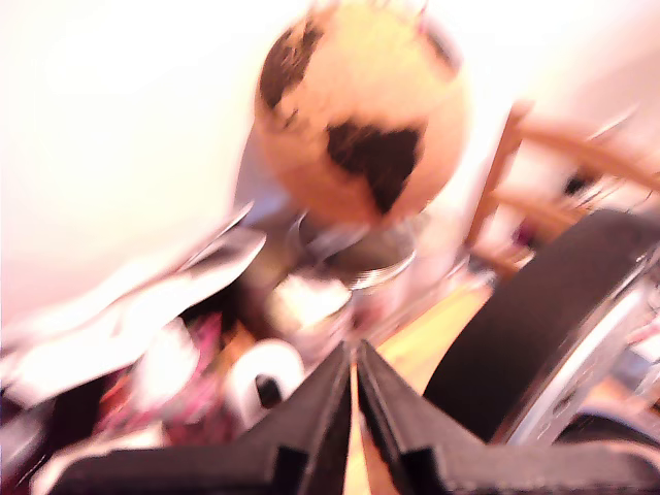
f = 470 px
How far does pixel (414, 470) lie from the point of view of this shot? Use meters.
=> 0.065 meters
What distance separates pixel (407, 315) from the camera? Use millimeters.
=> 655 millimeters
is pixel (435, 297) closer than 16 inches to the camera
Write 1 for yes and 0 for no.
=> 0
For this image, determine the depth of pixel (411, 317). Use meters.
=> 0.665 meters
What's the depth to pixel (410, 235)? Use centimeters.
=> 63.9 centimeters
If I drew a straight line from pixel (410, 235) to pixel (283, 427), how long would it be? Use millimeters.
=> 567 millimeters
